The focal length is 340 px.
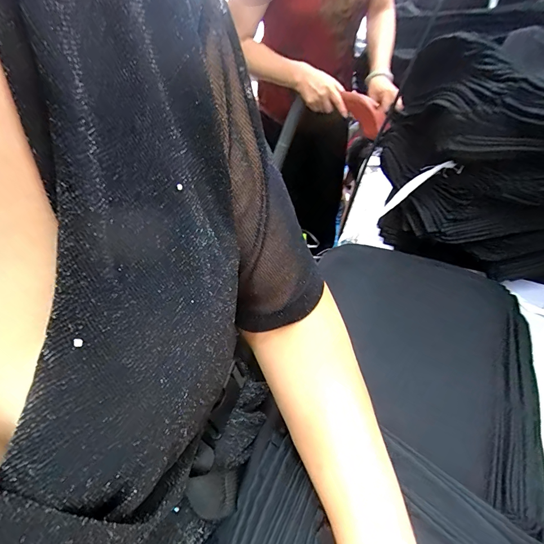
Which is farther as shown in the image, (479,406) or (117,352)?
(479,406)

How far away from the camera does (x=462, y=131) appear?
16.03 inches

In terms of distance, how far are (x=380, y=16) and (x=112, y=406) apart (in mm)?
1097

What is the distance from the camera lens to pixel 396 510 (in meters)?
0.253

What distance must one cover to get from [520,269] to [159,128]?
53.8cm

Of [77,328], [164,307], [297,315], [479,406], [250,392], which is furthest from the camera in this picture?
[479,406]

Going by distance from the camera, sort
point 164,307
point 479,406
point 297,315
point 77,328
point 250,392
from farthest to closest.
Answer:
1. point 479,406
2. point 250,392
3. point 297,315
4. point 164,307
5. point 77,328

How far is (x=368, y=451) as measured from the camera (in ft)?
0.865

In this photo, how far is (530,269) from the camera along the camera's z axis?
49.2 centimetres

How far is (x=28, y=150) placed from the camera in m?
0.121

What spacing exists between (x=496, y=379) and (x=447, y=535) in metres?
0.190

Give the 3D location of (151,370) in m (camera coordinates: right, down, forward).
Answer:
(-0.048, 0.039, 0.136)

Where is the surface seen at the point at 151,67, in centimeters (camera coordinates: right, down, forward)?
(-5.0, -8.5, 14.2)

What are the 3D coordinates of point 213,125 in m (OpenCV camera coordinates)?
(-0.029, -0.072, 0.169)

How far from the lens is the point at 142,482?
0.141 metres

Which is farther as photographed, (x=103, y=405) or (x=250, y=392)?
(x=250, y=392)

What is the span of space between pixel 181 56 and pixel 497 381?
1.439ft

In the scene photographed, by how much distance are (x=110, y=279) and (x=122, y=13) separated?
10.6 centimetres

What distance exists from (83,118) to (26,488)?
0.133m

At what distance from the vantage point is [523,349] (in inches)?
15.91

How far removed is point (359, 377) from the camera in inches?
11.16

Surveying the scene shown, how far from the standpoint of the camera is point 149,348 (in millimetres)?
137

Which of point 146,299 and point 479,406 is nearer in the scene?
point 146,299
